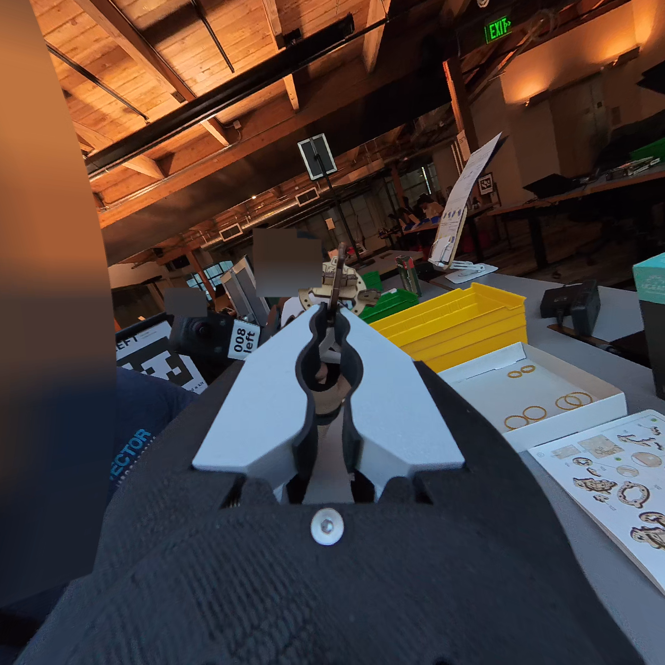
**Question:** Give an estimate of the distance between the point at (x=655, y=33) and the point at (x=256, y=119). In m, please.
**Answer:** Approximately 6.556 m.

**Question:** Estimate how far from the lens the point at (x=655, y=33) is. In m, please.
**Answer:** The point at (x=655, y=33) sits about 4.480 m away.

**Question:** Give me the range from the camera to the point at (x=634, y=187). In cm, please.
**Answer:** About 155.0 cm from the camera.

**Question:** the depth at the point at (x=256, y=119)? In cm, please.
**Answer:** The camera is 449.3 cm from the point at (x=256, y=119).

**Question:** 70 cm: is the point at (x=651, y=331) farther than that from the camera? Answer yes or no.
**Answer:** no

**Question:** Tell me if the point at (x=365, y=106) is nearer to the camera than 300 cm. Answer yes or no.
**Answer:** no

